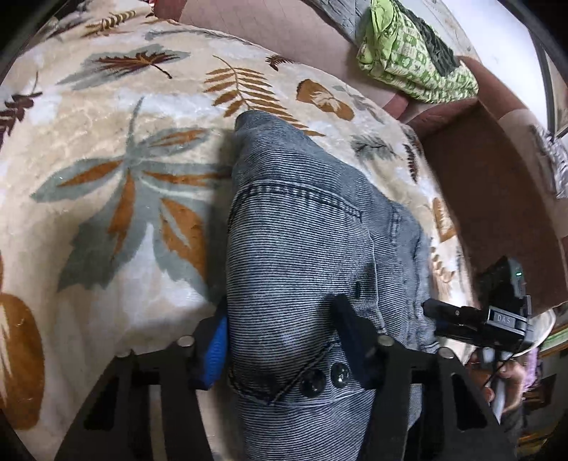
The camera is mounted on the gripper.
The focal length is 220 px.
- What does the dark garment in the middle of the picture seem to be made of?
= It seems to be made of a denim-like woven fabric.
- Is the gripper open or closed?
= It is open.
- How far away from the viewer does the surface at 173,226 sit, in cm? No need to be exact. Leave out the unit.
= 12
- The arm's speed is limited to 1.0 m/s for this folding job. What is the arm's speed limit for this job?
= The arm's speed limit is 1.0 m/s.
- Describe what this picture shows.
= A gripper is over a dark blue-grey garment lying on a leaf-patterned cover, with more fabric and a hand holding another device in the background.
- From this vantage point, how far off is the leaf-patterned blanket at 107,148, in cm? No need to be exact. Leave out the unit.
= 10
